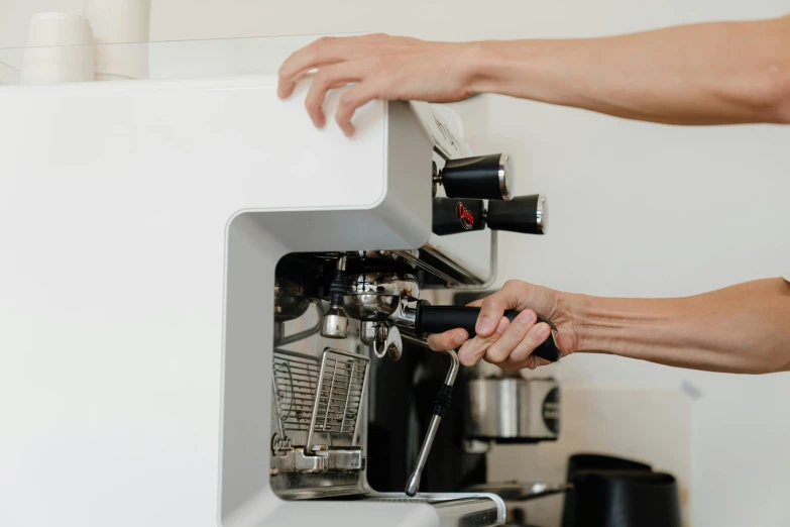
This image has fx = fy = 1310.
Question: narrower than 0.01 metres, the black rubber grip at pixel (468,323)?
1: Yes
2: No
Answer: 2

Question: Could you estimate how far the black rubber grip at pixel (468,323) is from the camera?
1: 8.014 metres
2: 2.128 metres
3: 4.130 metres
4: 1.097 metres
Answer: 4

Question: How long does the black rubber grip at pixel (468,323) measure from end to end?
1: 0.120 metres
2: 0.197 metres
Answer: 1

